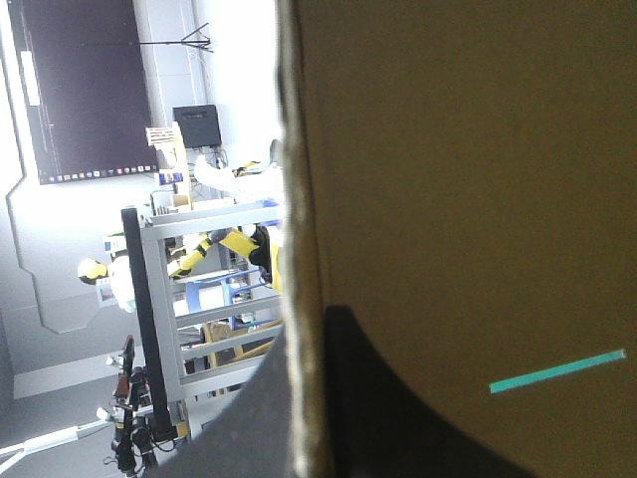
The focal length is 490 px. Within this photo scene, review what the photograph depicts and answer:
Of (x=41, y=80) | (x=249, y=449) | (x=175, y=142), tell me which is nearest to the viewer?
(x=249, y=449)

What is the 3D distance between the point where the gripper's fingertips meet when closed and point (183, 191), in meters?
3.28

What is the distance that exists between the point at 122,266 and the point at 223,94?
10.438ft

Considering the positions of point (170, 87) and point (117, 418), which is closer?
point (117, 418)

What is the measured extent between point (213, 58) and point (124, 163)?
1.55 metres

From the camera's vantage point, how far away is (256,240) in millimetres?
3567

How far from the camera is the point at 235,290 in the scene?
14.429ft

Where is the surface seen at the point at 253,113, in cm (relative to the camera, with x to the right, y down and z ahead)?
(-51.4, -84.9, 411.8)

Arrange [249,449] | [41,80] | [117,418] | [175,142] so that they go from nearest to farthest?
[249,449], [117,418], [175,142], [41,80]

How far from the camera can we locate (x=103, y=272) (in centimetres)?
310.6

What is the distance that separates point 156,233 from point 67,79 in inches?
173.65

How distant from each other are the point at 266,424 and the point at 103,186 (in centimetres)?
589.3

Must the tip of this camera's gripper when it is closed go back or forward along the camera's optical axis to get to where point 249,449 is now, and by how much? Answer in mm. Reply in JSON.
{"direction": "back", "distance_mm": 56}

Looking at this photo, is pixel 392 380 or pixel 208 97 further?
pixel 208 97

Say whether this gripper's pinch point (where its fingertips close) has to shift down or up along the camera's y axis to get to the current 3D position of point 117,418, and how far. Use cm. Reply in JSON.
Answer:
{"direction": "down", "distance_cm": 68.9}

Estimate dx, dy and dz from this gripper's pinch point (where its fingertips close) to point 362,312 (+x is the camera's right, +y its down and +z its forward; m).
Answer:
(0.015, 0.003, 0.052)

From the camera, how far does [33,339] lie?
17.961ft

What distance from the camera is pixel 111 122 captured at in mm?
5397

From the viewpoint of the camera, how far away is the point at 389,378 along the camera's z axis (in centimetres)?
8.4

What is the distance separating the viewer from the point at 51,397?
16.645 ft

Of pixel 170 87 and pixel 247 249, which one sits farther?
pixel 170 87

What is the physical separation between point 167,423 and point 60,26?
4.84 m

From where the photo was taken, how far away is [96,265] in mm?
3166

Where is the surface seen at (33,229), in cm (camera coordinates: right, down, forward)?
(-301.2, 16.3, 532.3)

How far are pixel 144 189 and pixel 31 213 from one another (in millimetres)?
1164

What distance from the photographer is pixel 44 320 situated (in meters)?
5.48

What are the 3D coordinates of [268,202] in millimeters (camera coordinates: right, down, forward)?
(-215, -54, 2265)
